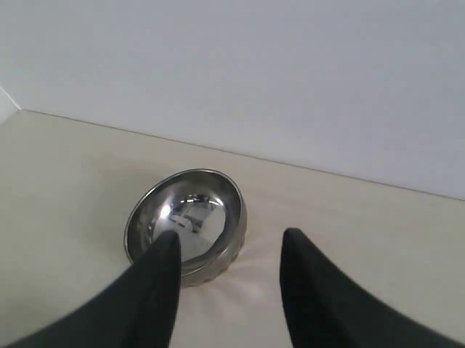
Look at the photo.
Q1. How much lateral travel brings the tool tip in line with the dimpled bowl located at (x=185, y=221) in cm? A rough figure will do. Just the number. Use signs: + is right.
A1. -5

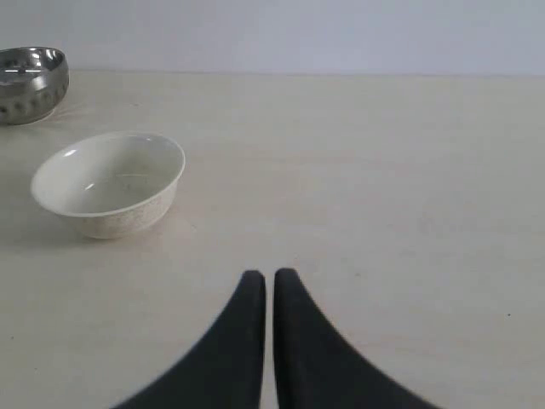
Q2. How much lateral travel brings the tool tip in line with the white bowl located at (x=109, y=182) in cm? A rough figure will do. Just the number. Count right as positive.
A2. -16

